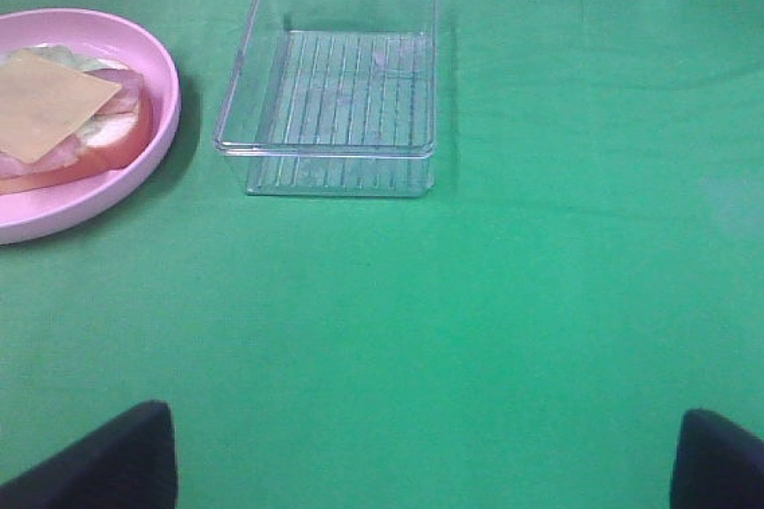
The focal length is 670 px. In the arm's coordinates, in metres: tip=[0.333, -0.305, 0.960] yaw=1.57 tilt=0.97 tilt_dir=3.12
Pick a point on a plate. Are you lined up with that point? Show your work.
Plate: at (36, 212)
Going straight down, the gripper lands: below the image
Offset right in the image ≈ -0.228 m
Offset up in the image ≈ 0.229 m
Image right, in the arm's axes = (cos(yaw), sin(yaw)) = (cos(1.57), sin(1.57)) = (0.001, 1.000)
Image up, in the arm's axes = (-sin(yaw), cos(yaw)) = (-1.000, 0.001)
Move = offset right × image right + offset up × image up = -0.228 × (0.001, 1.000) + 0.229 × (-1.000, 0.001) = (-0.229, -0.228) m
New position = tip + move = (0.333, -0.305) + (-0.229, -0.228) = (0.104, -0.533) m
Distance to move = √((-0.229)² + (-0.228)²) = 0.323 m
Lined up (within 0.02 m)? 0.323 ≥ 0.02, so no
